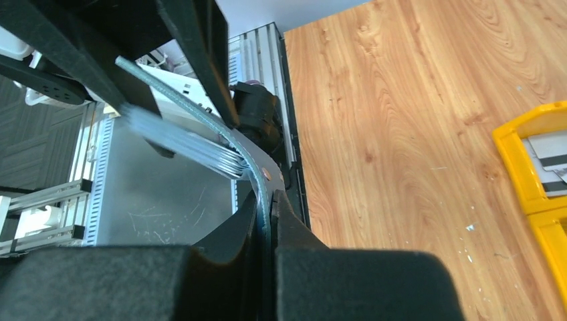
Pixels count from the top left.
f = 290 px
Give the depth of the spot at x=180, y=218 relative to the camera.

566 millimeters

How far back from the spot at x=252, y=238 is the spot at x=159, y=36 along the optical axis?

99 millimeters

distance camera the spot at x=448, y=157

437 millimeters

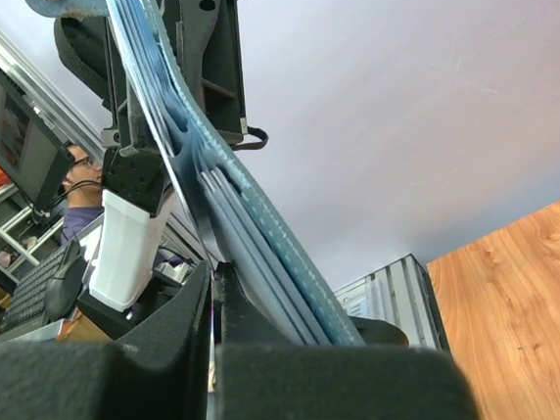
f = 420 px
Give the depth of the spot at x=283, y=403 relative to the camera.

31 millimeters

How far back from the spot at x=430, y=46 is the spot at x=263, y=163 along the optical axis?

109 millimeters

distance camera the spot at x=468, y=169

659 millimeters

